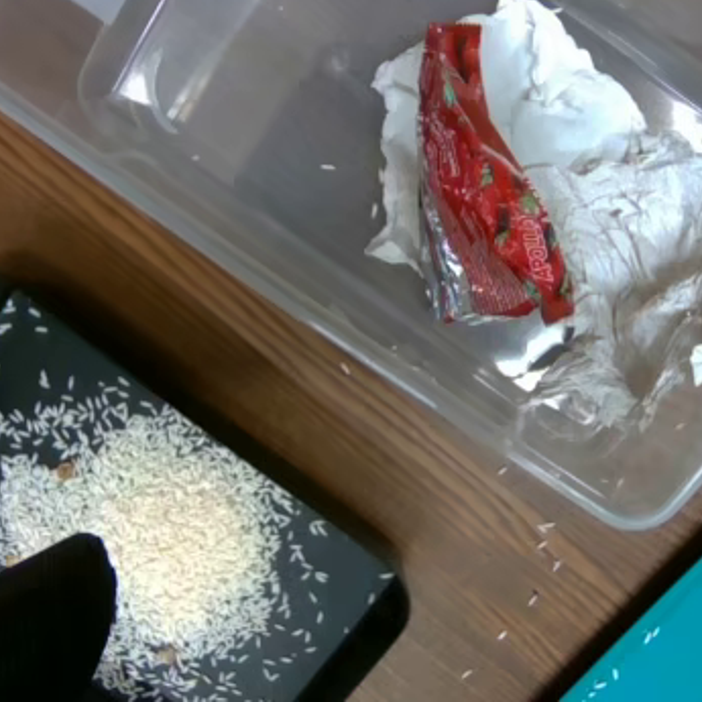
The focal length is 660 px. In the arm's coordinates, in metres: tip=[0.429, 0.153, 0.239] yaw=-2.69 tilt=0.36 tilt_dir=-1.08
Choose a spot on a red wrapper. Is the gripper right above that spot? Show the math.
Red wrapper: pixel (495, 263)
Spot straight below the gripper: (434, 387)
Error right in the image: about 0.025 m
Error up in the image: about 0.047 m
Image right, in the arm's axes = (cos(yaw), sin(yaw)) = (cos(-2.69), sin(-2.69)) = (-0.900, -0.436)
Image up, in the arm's axes = (-sin(yaw), cos(yaw)) = (0.436, -0.900)
Move = error right * image right + error up * image up = 0.025 * (-0.900, -0.436) + 0.047 * (0.436, -0.900) = (-0.002, -0.053) m
Target = tip + move = (0.429, 0.153) + (-0.002, -0.053) = (0.427, 0.100) m
Distance to move = sqrt((-0.002)^2 + (-0.053)^2) = 0.053 m
Lined up (within 0.02 m)? 0.053 >= 0.02, so no
